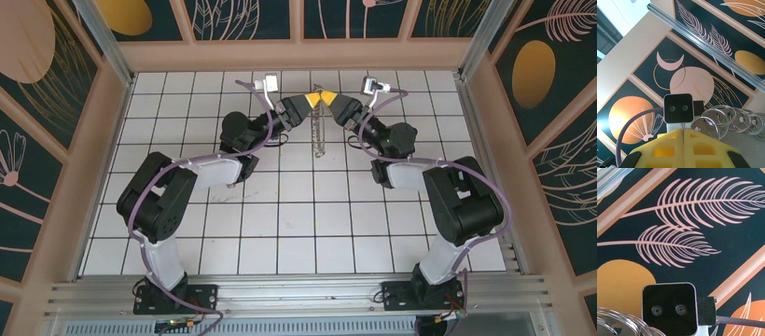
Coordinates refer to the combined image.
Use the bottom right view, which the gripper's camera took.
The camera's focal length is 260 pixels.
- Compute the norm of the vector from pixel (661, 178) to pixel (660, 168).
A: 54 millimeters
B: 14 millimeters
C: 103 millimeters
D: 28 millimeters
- D
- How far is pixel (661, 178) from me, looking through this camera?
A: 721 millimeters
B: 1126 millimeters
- A
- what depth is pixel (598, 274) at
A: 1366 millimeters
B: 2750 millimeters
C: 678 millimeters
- C
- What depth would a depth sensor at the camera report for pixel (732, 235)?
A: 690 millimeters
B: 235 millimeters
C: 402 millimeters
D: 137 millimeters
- A
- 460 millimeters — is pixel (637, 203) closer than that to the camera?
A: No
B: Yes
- A
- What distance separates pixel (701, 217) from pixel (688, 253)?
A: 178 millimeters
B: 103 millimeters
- B
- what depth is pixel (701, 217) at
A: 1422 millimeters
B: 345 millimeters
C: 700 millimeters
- C
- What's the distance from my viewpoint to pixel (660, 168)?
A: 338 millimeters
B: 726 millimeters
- B
